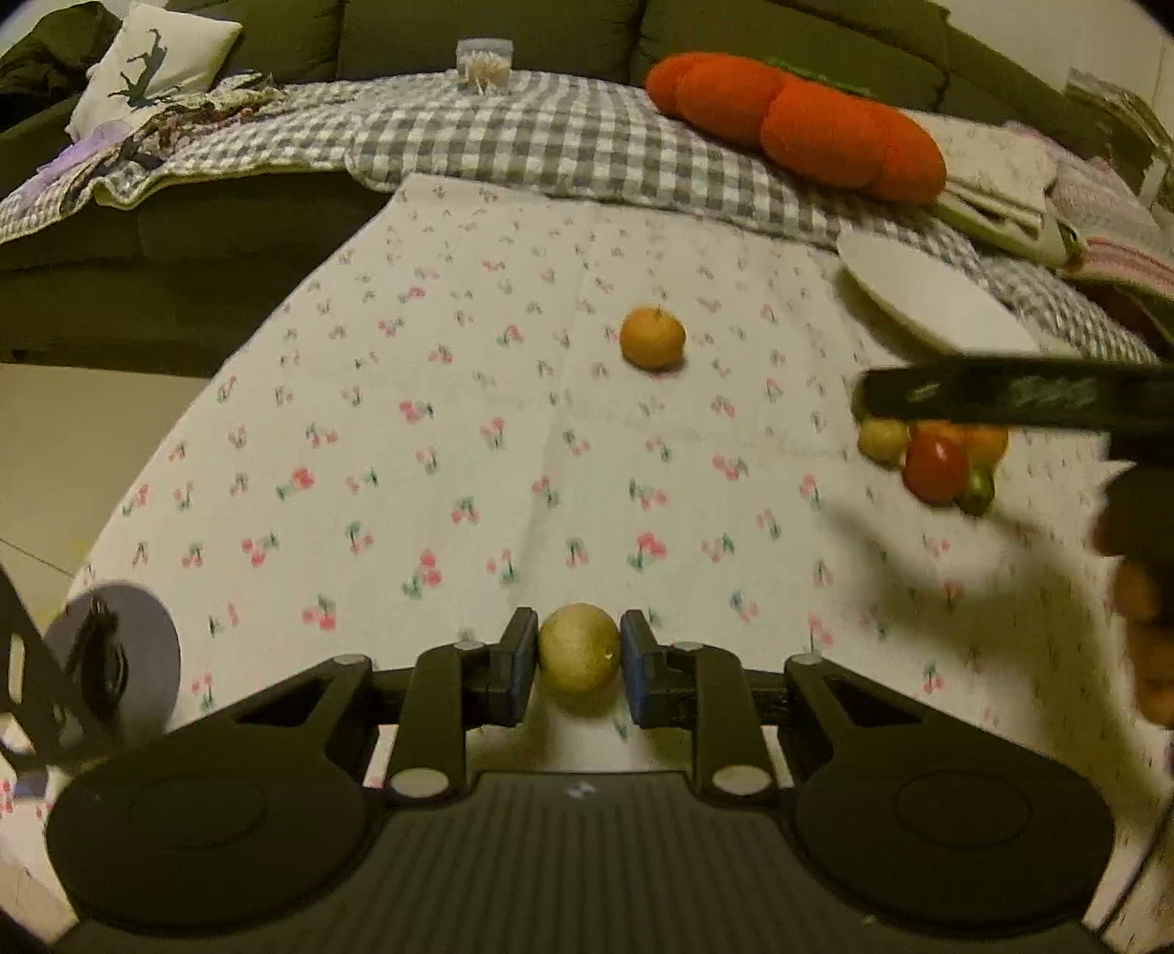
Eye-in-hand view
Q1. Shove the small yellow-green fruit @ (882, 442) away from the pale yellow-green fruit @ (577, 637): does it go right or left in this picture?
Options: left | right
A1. right

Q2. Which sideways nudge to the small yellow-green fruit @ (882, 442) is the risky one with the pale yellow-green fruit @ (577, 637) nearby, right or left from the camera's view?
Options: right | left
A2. left

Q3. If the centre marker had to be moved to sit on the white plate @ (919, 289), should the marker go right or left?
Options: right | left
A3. right

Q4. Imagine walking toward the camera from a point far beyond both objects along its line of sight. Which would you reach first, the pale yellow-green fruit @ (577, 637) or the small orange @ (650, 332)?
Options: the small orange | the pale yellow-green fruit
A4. the small orange

